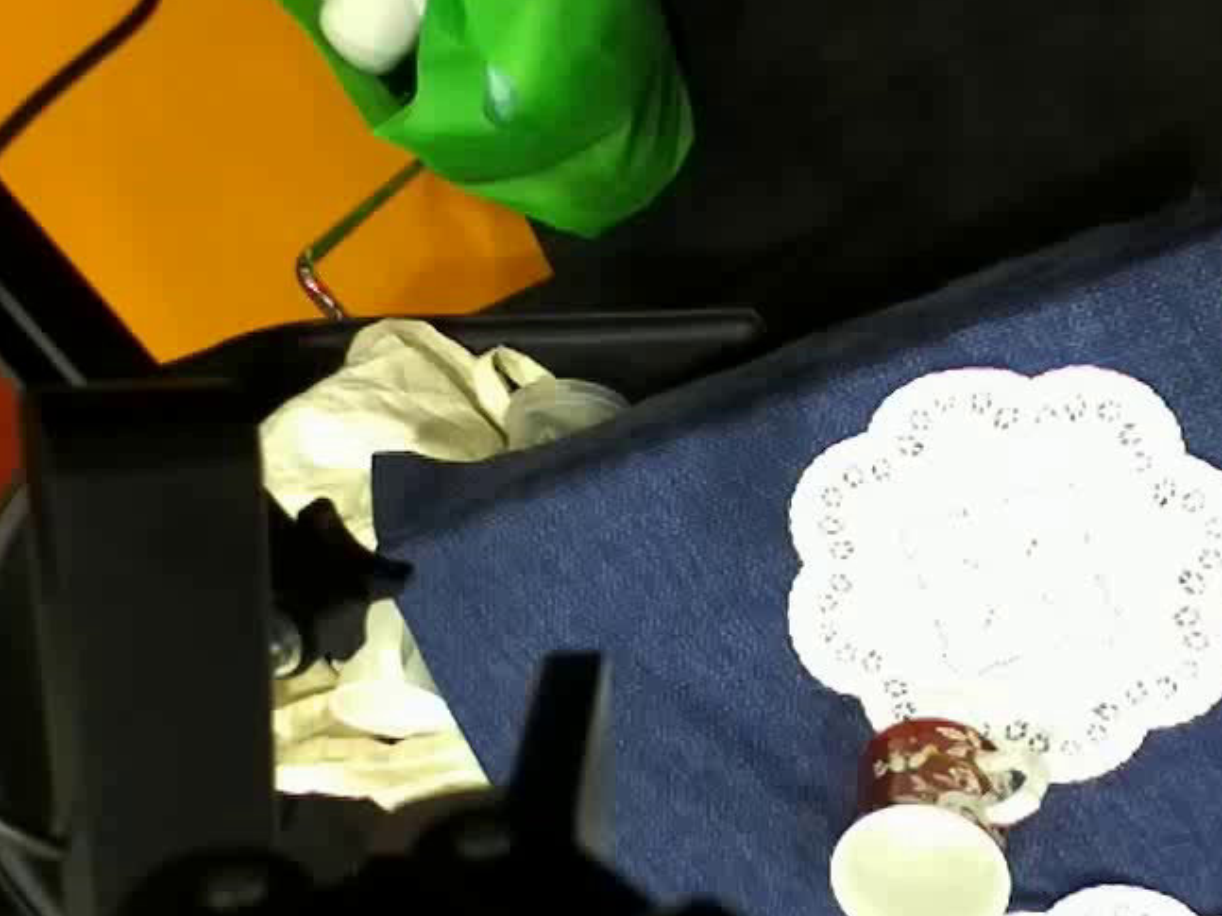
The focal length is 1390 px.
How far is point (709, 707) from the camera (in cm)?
81.4
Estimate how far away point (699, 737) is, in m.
0.823
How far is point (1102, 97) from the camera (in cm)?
135.9
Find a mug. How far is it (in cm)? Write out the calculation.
Position in the image: (954, 786)
Edges: (858, 812), (1005, 861)
Size in pixels = √((1005 − 858)² + (861 − 812)²) = 155 px
Real size ≈ 7.9 cm
Depth = focal length × real size ÷ size in pixels = 1390 × 7.9 ÷ 155 = 70.8 cm
